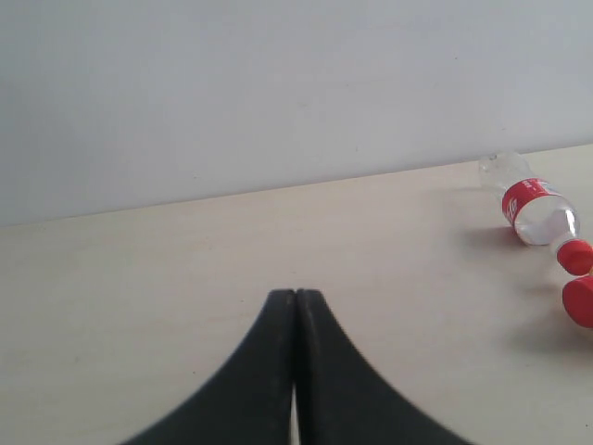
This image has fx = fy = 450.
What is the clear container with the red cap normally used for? It is normally used for holding a drink.
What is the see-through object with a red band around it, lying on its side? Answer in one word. Bottle
How much distance separates the camera from the spot at (537, 209), in millimetres? 483 millimeters.
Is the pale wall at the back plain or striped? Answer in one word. Plain
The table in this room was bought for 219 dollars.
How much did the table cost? 219 dollars
Judging from the image, how far is the spot at (359, 251) from the spot at (537, 209), in millimetres? 192 millimeters.
